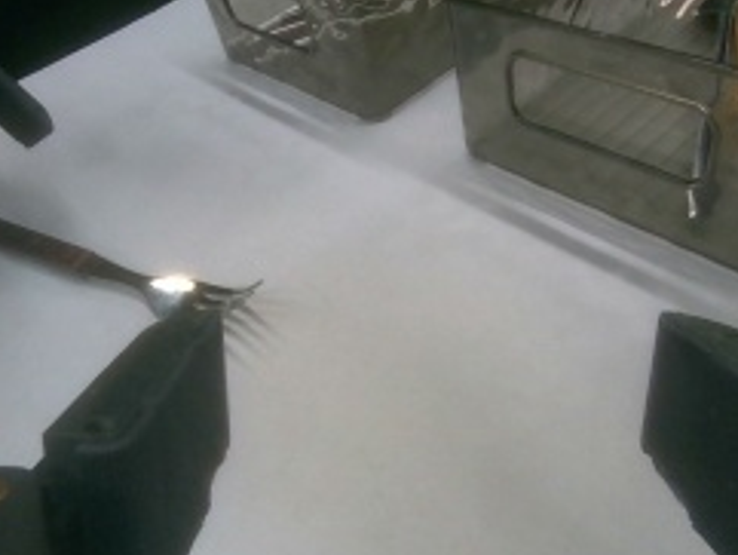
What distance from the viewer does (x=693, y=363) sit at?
8.6cm

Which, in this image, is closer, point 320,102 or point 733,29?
point 733,29

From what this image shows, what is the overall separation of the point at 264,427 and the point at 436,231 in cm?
11.0

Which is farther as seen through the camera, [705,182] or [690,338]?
[705,182]

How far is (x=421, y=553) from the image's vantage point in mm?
189

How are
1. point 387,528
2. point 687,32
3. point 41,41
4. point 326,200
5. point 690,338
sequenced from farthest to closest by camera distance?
1. point 41,41
2. point 687,32
3. point 326,200
4. point 387,528
5. point 690,338

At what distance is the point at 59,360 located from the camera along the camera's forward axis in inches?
10.86

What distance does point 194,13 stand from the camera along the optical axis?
498 mm

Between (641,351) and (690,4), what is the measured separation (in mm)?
237

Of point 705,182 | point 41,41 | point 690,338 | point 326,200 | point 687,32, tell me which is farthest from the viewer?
point 41,41

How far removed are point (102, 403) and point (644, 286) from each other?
0.21 metres

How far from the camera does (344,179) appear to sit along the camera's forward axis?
0.32m

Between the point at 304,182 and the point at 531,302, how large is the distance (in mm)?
134

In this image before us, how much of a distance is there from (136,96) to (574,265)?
302 mm

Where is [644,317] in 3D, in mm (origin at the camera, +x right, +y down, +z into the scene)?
(96, 14, 230)

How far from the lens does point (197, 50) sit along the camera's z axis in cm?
45.3

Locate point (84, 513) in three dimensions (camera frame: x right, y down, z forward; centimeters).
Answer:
(-2.9, 2.4, 6.6)

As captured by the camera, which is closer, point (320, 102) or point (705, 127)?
point (705, 127)

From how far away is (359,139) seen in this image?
13.46 inches

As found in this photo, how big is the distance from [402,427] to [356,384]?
0.03 m

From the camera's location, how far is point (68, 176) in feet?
1.23

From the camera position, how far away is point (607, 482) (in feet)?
0.63

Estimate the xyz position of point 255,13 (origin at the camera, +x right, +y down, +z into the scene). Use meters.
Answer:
(-0.062, -0.144, 0.371)
